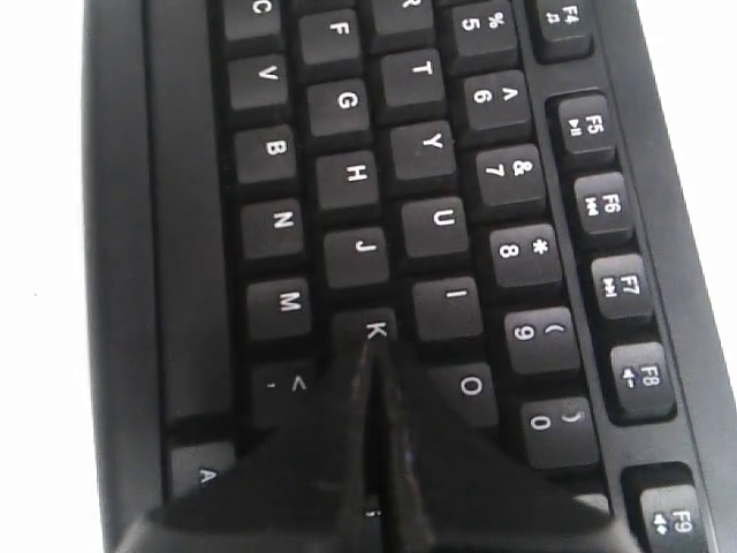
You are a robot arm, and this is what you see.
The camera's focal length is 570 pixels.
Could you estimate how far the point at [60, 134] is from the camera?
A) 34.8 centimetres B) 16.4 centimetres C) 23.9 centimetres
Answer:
B
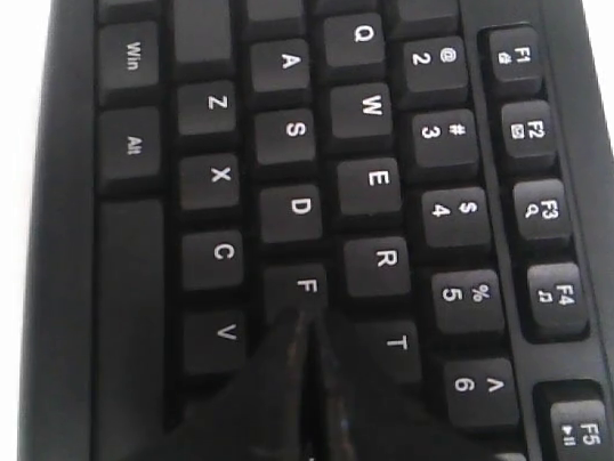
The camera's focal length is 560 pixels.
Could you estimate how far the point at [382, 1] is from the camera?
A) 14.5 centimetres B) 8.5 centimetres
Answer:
A
